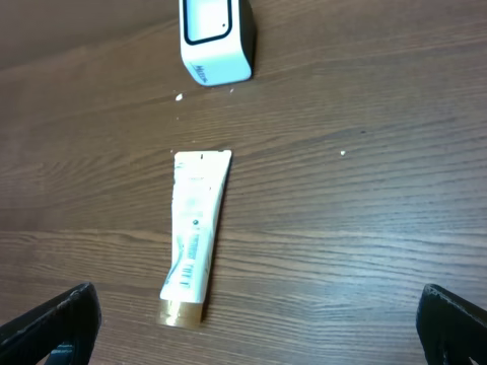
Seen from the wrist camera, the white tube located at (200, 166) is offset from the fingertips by 0.075 meters left.
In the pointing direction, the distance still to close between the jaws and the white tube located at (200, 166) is 0.323 meters.
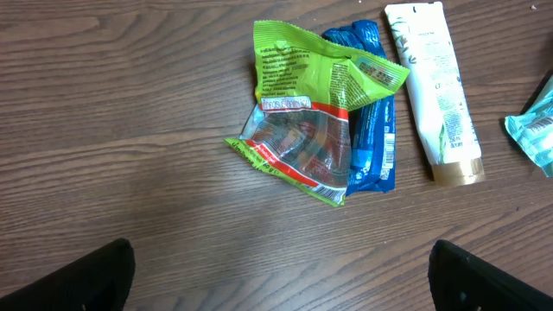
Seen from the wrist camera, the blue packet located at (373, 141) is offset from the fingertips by 0.096 meters right.
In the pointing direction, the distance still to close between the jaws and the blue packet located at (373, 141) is 0.187 meters.
